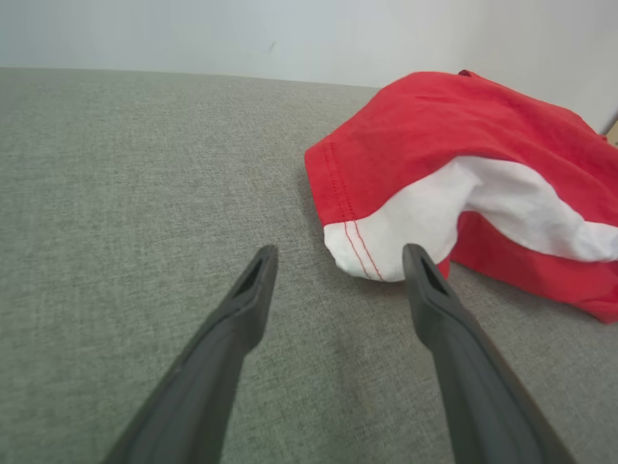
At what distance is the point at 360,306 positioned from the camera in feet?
0.452

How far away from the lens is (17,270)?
119 millimetres

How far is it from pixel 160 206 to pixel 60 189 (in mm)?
45

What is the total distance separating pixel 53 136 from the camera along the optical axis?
0.178 meters

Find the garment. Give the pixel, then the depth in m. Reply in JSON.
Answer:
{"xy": [471, 122], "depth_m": 0.145}

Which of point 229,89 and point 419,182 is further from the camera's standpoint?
point 229,89

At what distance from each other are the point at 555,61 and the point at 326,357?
0.962 m

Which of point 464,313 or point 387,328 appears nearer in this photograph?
point 464,313

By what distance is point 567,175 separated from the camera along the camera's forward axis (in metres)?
0.157

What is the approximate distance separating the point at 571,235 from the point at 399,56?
53.8 cm

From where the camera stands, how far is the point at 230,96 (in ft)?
0.886

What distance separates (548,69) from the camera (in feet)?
2.342

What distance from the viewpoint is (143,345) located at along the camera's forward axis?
0.110m

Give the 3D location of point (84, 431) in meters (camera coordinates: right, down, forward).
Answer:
(-0.063, 0.056, 0.092)

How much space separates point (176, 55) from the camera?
0.438 metres

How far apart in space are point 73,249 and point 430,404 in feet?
0.495

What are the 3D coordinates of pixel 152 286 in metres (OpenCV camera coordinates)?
(-0.060, 0.021, 0.125)

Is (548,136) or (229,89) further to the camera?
(229,89)
